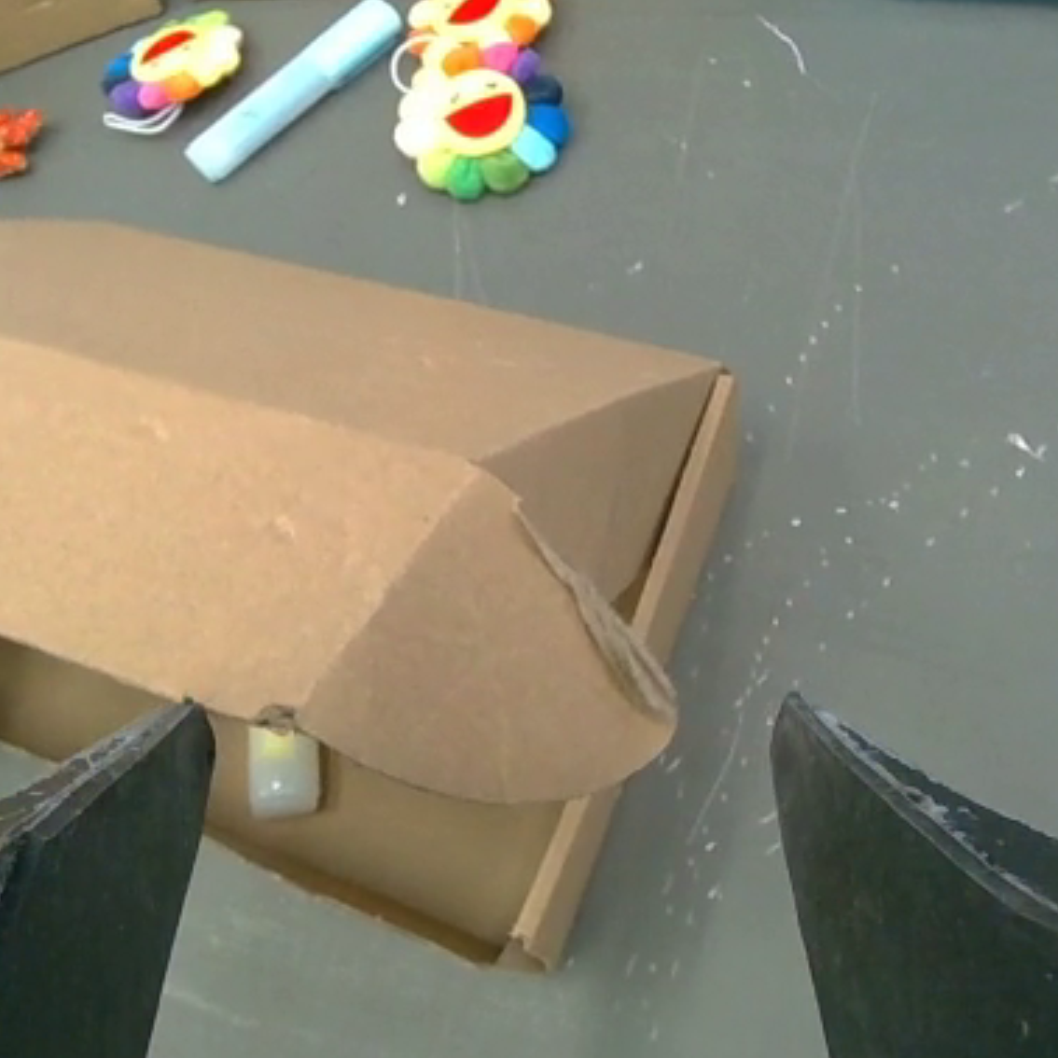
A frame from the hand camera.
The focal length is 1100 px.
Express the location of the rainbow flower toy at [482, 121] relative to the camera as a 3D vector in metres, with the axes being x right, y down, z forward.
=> (-0.015, -0.191, 0.459)
